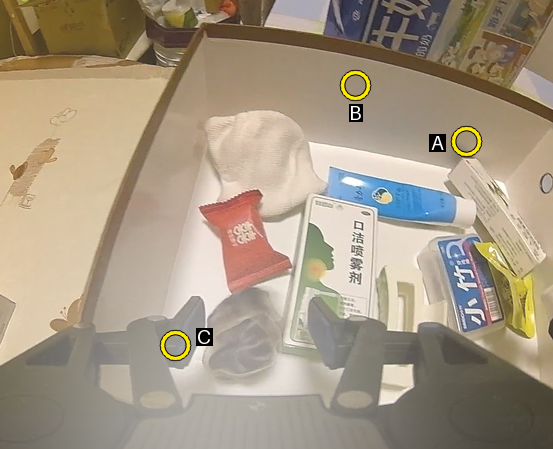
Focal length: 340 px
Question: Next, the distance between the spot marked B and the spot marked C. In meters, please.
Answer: 0.236

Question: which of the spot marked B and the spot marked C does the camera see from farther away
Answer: spot marked B

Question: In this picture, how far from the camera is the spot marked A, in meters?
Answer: 0.284

